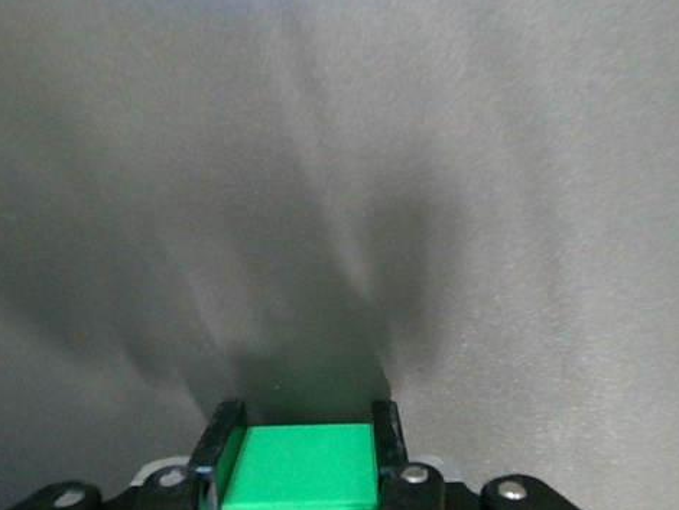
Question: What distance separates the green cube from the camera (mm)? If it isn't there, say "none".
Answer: 124 millimetres

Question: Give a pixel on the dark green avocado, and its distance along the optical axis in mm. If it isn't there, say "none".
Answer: none

